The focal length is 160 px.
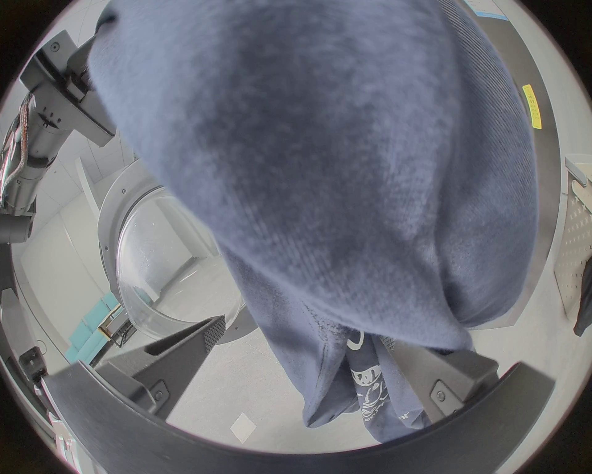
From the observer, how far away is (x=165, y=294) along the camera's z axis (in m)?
0.26

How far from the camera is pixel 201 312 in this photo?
30.4 cm

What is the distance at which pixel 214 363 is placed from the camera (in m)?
0.57

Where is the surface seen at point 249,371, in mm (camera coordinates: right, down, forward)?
(-177, 509, 477)

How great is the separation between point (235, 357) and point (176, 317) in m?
0.44

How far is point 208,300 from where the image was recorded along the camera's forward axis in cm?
30.7

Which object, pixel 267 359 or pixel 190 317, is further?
pixel 267 359

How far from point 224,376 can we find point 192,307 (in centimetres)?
46.6

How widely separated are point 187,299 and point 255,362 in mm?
420

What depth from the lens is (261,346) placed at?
1.863 ft

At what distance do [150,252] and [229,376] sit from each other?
0.59m

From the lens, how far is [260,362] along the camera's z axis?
501 millimetres

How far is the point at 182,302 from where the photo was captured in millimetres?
284

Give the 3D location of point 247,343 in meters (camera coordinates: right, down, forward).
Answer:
(-0.220, 0.477, 0.616)

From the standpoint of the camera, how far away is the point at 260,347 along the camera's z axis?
56.8 cm

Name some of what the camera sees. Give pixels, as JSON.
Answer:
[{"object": "hanging cloth", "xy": [345, 203]}]
